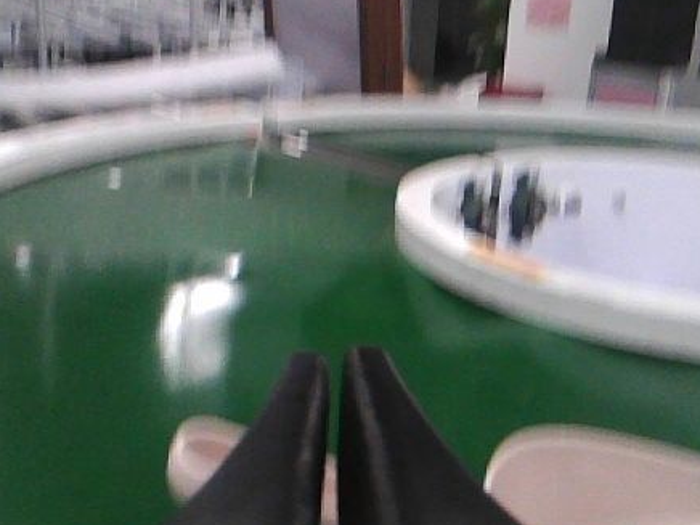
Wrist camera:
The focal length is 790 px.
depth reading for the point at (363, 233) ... 85.7 centimeters
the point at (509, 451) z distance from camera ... 37.8 centimeters
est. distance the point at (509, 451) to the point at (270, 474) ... 31.3 centimeters
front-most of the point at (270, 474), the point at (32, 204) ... The point at (270, 474)
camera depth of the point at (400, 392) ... 10.1 centimeters
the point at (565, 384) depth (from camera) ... 56.6 centimeters
